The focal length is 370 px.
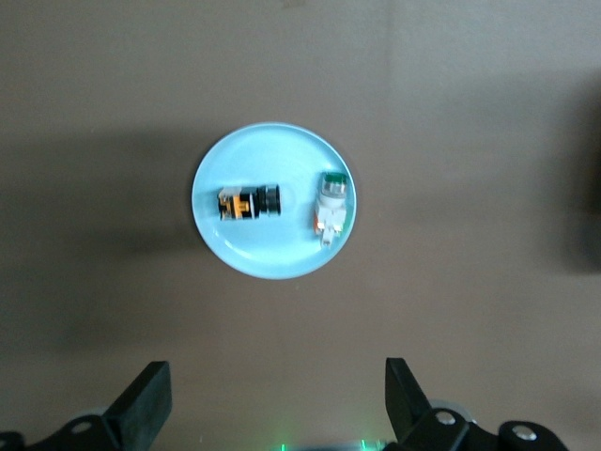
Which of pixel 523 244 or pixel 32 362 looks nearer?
pixel 523 244

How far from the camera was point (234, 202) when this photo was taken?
0.393 meters

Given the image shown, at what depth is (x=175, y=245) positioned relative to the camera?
0.446 meters

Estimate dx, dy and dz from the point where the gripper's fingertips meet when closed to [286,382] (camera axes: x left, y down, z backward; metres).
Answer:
(0.015, 0.166, -0.375)

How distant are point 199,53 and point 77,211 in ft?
0.765

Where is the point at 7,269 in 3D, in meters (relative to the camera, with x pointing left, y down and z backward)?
(0.370, 0.050, -0.451)

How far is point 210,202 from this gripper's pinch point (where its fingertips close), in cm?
28.9

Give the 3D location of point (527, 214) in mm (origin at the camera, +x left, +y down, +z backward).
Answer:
(-273, -18, -441)

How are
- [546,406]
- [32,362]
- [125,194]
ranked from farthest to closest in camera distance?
1. [546,406]
2. [32,362]
3. [125,194]

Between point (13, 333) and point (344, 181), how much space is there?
1.601ft

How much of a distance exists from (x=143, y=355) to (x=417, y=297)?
0.390m

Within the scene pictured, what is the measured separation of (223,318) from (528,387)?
47.6 centimetres

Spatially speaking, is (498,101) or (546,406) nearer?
(498,101)

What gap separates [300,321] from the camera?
1.625 feet

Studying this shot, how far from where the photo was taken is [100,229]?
0.434 m

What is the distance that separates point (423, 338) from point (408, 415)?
1.410 feet

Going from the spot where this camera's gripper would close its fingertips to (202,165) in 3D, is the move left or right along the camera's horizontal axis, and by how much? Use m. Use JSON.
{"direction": "left", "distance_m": 0.100}

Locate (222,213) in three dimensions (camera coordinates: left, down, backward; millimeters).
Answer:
(89, -17, -398)

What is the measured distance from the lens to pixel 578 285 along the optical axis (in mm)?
483

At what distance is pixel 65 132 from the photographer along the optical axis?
0.388 metres

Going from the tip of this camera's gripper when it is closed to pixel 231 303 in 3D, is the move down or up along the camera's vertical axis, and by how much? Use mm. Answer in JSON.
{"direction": "down", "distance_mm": 35}

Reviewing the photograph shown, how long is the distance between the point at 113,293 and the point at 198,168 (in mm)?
214

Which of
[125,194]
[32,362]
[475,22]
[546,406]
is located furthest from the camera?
[546,406]

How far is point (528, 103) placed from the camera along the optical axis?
1.278ft

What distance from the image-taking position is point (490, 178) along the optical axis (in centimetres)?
42.1

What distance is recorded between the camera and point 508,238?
0.453m

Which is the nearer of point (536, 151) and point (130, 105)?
point (130, 105)
